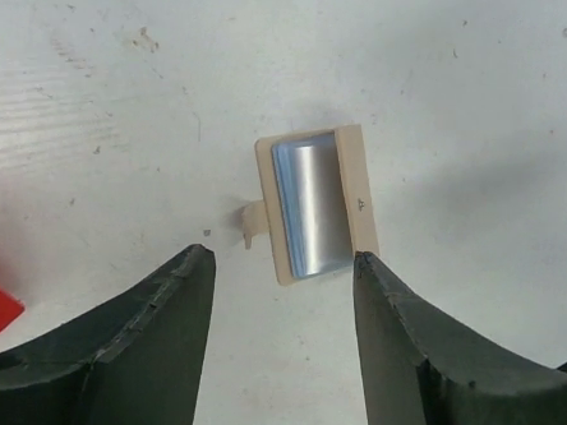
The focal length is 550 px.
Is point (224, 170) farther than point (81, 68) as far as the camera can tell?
Yes

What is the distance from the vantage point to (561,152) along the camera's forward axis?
52.0 cm

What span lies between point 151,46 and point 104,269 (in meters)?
0.141

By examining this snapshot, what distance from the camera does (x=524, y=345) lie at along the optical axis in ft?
1.683

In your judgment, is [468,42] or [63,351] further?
[468,42]

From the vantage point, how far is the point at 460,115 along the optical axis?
0.461 meters

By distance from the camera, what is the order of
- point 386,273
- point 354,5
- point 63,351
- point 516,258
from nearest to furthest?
point 63,351
point 386,273
point 354,5
point 516,258

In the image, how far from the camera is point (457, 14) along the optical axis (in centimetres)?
45.3

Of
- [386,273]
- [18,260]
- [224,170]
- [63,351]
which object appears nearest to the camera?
[63,351]

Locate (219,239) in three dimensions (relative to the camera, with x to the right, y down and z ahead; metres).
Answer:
(-0.043, 0.018, 0.373)

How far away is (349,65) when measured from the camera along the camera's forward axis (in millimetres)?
410

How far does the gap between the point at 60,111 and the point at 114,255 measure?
0.300ft

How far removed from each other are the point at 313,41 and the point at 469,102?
6.16 inches

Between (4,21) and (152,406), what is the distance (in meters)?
0.287

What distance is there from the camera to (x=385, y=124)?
427 mm

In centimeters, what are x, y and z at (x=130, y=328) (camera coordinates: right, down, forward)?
(-2.4, 1.9, 9.0)

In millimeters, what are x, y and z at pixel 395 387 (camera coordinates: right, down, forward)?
(18, 27, 86)

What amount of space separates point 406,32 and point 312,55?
9.0cm

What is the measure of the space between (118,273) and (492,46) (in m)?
0.362

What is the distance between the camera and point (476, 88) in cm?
46.8

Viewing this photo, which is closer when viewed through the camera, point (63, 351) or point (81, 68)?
point (63, 351)

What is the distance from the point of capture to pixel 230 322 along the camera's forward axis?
0.380 m

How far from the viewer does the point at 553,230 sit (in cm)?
52.1
